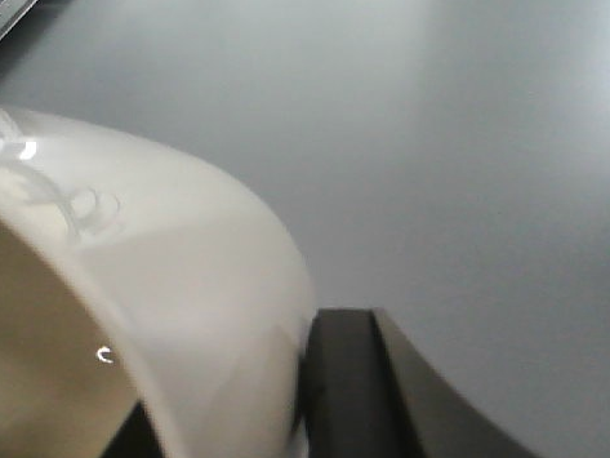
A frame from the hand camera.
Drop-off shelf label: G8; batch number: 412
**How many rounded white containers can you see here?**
There is one rounded white container.

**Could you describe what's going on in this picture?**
A glossy white, rounded container with a brownish interior fills the lower left, seen very close up and cut off by the edge of the photo. A dark, blurry shape sits right beside it at the bottom. Behind them is a plain, smooth grey surface.

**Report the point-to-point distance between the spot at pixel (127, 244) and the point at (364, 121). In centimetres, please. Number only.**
163.5

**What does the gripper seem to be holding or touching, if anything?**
The dark shape at the bottom, likely a gripper finger, appears to be up against a rounded white container.

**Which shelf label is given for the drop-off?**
The drop-off shelf label is G8.

